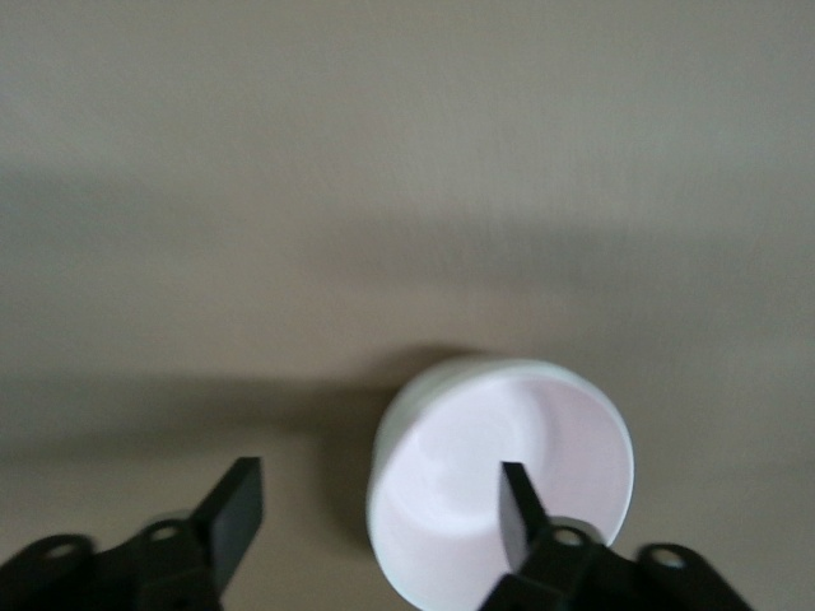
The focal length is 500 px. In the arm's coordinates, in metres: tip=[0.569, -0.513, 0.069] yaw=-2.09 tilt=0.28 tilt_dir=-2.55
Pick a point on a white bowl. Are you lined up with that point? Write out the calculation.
White bowl: pixel (471, 414)
Spot straight below the gripper: (351, 414)
Gap right in the picture ≈ 0.056 m
Gap up in the picture ≈ -0.003 m
Picture right, in the arm's axes = (cos(yaw), sin(yaw)) = (cos(-2.09), sin(-2.09)) = (-0.496, -0.868)
Picture up, in the arm's axes = (-sin(yaw), cos(yaw)) = (0.868, -0.496)
Move = gap right * picture right + gap up * picture up = 0.056 * (-0.496, -0.868) + (-0.003) * (0.868, -0.496) = (-0.030, -0.047) m
Target = tip + move = (0.569, -0.513) + (-0.030, -0.047) = (0.539, -0.560) m
Distance to move = sqrt((-0.030)^2 + (-0.047)^2) = 0.056 m
Lined up (within 0.02 m)? 0.056 >= 0.02, so no
